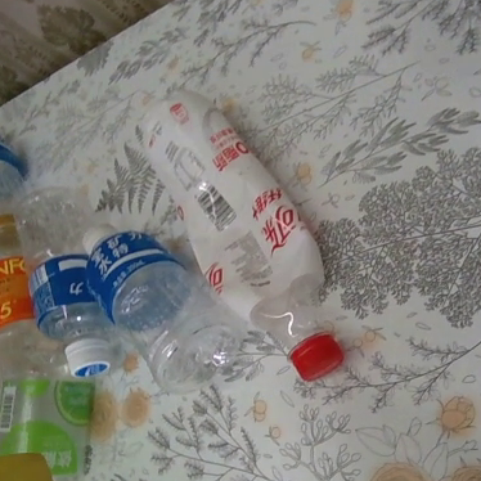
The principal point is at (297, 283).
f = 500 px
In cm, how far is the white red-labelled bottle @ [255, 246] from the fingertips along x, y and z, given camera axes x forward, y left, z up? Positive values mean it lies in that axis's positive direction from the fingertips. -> (24.8, 2.9, 6.1)
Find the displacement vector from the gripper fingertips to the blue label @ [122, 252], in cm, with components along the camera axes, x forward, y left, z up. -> (26.0, 12.4, 5.7)
